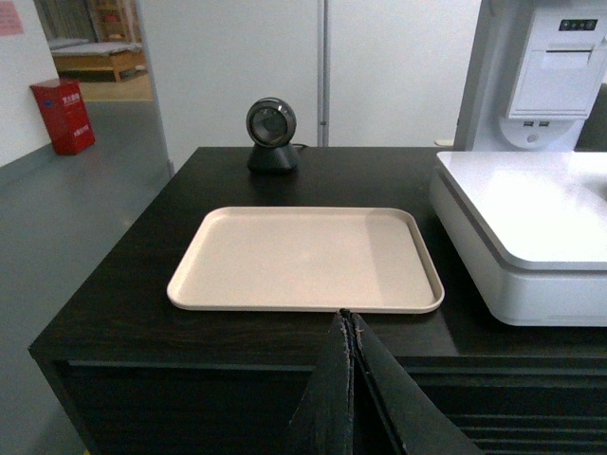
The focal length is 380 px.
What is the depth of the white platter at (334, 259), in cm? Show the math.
Real size ≈ 30.4 cm
Edges: (183, 257), (431, 261)
Size in the image = √((431 - 183)² + (261 - 257)²) = 248 px
Depth = focal length × real size / size in the image = 380 × 30.4 / 248 = 46.6 cm
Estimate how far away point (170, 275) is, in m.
0.46
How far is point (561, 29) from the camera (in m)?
0.52
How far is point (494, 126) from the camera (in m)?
0.62
